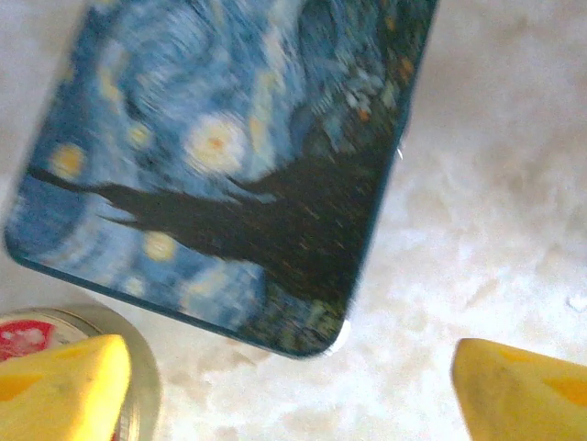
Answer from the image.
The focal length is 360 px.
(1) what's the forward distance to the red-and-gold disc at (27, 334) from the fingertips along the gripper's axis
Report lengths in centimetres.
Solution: Approx. 5 cm
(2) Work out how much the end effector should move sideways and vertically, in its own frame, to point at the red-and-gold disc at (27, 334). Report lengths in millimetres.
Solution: 118 mm left, 43 mm down
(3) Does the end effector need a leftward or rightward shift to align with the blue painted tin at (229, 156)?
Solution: Left
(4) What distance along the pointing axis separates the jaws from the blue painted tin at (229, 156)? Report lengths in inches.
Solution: Approx. 2 in
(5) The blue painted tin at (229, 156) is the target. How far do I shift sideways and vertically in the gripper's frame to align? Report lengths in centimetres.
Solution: 2 cm left, 4 cm up
